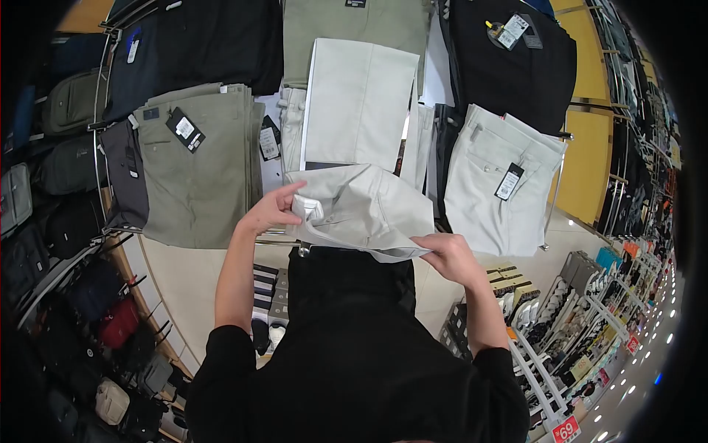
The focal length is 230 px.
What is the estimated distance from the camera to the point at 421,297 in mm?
1603

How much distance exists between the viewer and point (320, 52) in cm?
38.4

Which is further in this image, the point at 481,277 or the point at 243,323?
the point at 243,323

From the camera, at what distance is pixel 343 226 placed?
0.439 m

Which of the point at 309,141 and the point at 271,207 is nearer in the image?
the point at 271,207

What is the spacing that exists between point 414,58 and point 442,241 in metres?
0.410

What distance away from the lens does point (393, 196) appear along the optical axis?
48.5 cm

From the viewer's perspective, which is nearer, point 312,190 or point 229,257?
point 229,257

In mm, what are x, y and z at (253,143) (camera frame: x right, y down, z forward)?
(-200, -172, 451)

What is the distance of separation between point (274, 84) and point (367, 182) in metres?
0.322

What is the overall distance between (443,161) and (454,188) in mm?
84

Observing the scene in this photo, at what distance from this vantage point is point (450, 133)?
51.0 centimetres

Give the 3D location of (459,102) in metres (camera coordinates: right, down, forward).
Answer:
(0.288, -0.298, 0.455)

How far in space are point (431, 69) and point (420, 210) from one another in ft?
1.222

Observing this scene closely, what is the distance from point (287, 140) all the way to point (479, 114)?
431 mm

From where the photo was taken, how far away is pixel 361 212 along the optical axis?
1.421ft

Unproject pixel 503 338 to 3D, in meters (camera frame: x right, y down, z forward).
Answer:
(0.294, 0.214, 0.299)

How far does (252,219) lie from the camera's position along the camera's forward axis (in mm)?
399

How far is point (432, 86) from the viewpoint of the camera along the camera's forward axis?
47.7 cm

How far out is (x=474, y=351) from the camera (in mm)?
343

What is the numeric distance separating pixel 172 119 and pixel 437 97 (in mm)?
627
